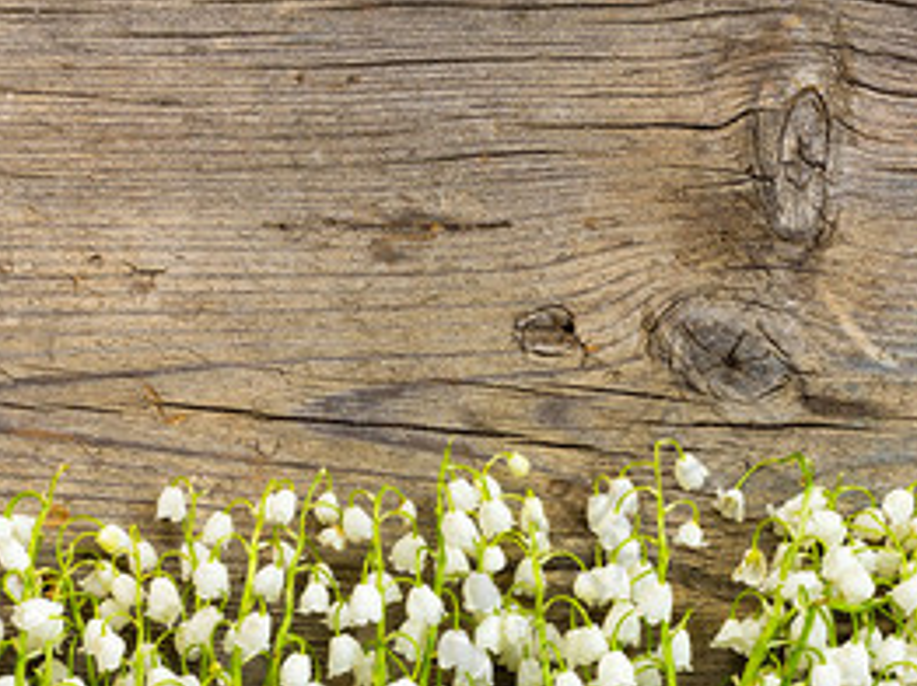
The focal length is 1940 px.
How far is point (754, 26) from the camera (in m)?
0.484
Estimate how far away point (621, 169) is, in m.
0.483
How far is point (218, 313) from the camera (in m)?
0.477
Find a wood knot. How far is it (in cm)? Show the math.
Position in the image: (796, 166)
Edge pixels: (796, 239), (803, 89)
Size in pixels = √((803 - 796)² + (239 - 89)²) = 150 px
Actual size ≈ 3.7 cm
Distance = focal length × actual size / size in pixels = 1940 × 3.7 / 150 = 47.9 cm
